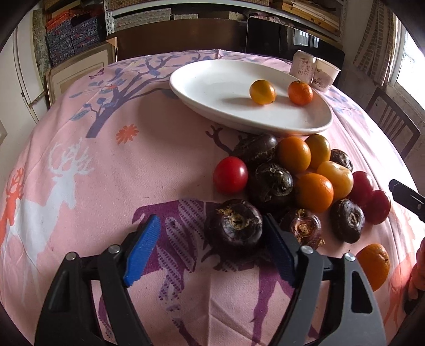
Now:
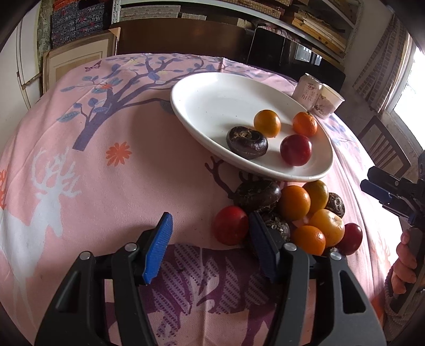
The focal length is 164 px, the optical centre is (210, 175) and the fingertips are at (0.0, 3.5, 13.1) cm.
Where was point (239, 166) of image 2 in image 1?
[237, 127]
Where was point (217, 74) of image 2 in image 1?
[211, 61]
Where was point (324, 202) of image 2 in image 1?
[327, 155]
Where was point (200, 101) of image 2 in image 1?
[198, 84]
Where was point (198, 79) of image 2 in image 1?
[193, 67]
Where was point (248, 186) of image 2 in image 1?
[245, 140]
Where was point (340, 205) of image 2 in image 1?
[346, 160]
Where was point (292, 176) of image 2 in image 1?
[288, 127]
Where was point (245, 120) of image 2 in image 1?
[242, 94]
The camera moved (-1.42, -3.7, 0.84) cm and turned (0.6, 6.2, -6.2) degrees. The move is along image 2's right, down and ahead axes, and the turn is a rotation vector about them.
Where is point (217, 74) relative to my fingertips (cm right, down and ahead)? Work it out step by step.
Match in image 1: (211, 61)
Lens distortion: too large to triangulate
Depth: about 26.6 cm
Right of the camera: about 1.4 cm
Down from the camera: about -18.9 cm
Offset = (right, down, depth) - fingertips = (1.4, -18.9, 26.6) - (0.0, 3.5, 13.1) = (1.4, -22.4, 13.5) cm
Is that point where the fingertips would close? no
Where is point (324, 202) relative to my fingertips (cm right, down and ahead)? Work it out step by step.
Match in image 1: (327, 155)
Lens distortion: too large to triangulate
Depth: about 14.4 cm
Right of the camera: about 12.4 cm
Down from the camera: about 3.0 cm
Offset = (right, down, depth) - fingertips = (12.4, 3.0, 14.4) - (0.0, 3.5, 13.1) = (12.4, -0.5, 1.3) cm
Is that point where the fingertips would close? no
